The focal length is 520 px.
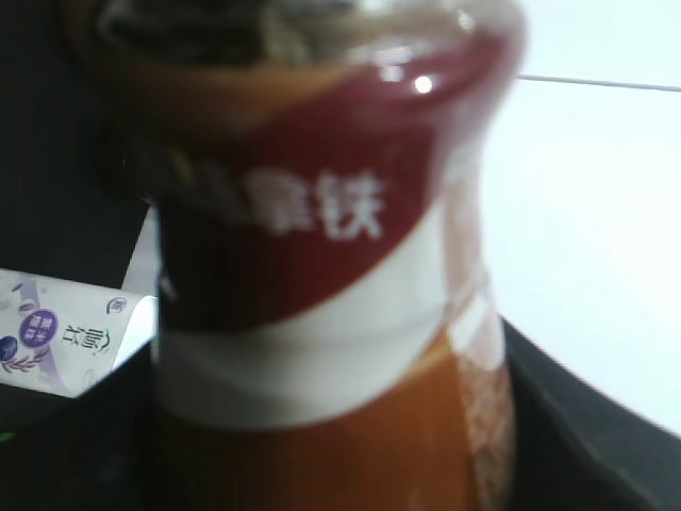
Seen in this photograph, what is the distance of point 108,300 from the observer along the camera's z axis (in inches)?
10.46

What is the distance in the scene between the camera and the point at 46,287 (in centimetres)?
27.6

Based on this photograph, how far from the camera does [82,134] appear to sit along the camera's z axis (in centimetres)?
35.8

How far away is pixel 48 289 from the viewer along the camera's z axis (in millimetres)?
275
